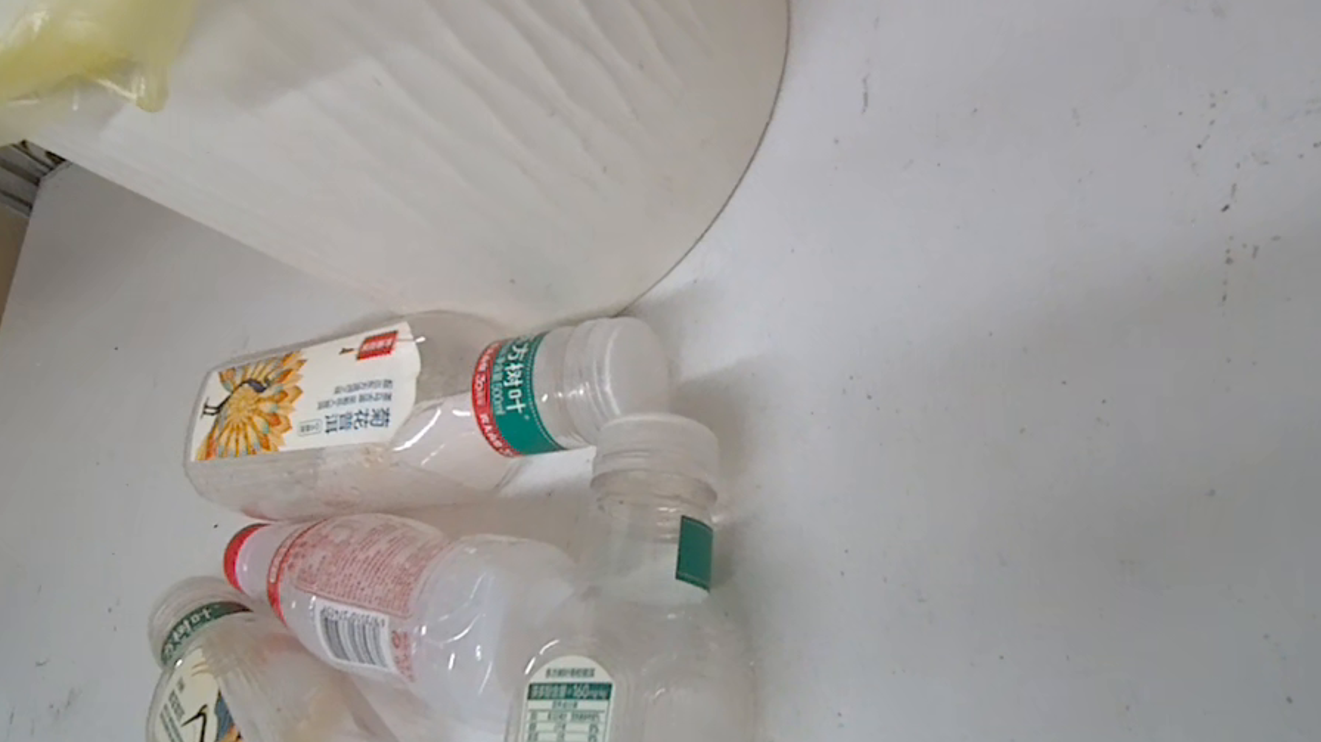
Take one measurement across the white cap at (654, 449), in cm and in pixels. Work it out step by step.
Physical size ≈ 3.8 cm
Opposite edges: (595, 446), (717, 453)
Size in the image = √((717 − 595)² + (453 − 446)²) = 122 px
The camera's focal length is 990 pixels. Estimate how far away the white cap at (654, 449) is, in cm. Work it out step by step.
Distance from the camera = focal length × physical size / size in the image = 990 × 3.8 / 122 = 30.8 cm
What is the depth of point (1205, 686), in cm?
24.3
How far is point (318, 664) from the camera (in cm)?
35.6
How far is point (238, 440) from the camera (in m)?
0.384
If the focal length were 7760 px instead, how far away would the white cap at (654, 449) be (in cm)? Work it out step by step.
Distance from the camera = focal length × physical size / size in the image = 7760 × 3.8 / 122 = 241.7 cm
